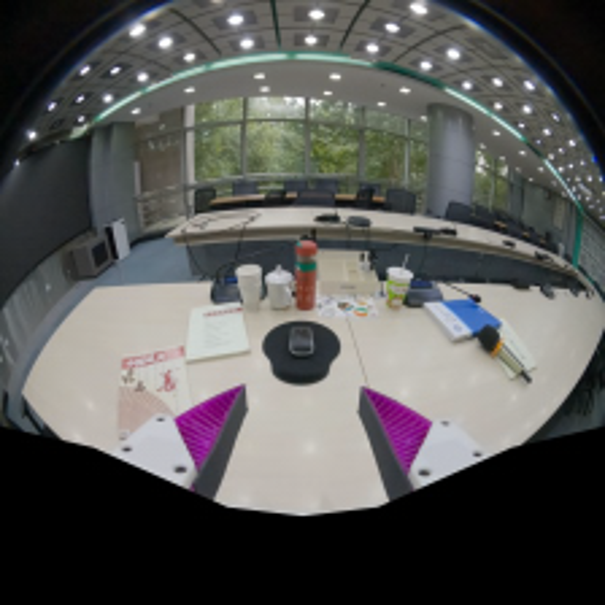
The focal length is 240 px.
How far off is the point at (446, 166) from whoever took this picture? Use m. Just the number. 3.04
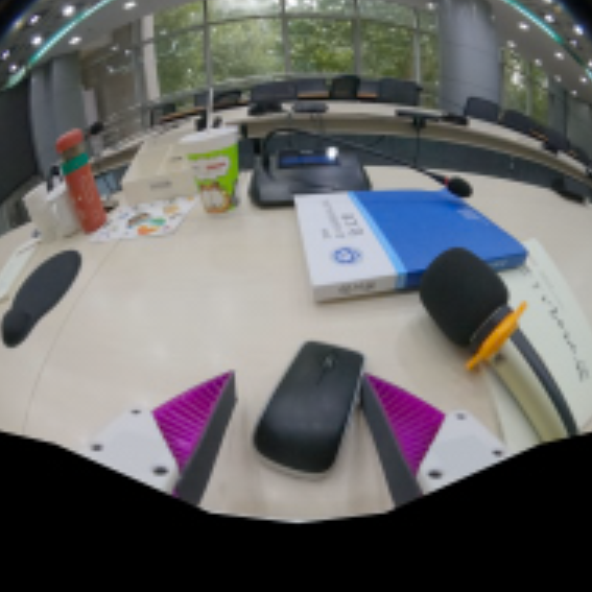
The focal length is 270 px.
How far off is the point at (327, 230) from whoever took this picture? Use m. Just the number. 0.32
